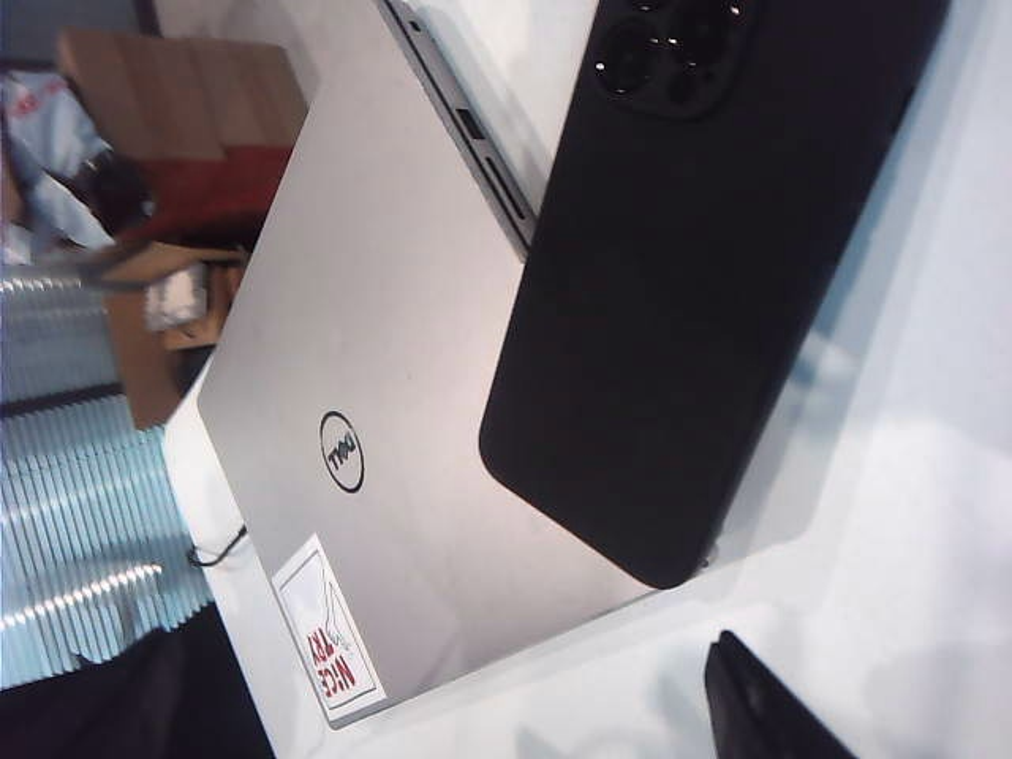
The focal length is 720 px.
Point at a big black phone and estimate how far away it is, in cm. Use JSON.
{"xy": [732, 125], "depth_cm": 17.0}
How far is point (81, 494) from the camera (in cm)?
201.4
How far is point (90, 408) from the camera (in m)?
2.054
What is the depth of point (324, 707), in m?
0.429
